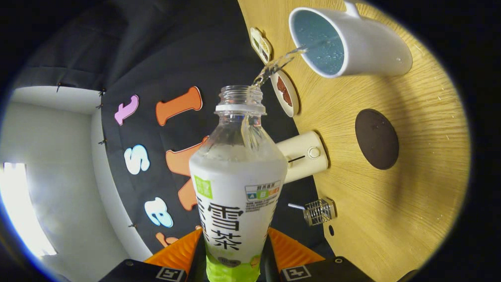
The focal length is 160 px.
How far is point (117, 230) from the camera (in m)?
1.583
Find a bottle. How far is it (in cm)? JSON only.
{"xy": [238, 184], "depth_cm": 7.6}
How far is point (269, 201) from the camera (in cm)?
8.7
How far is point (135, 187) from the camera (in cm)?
93.7
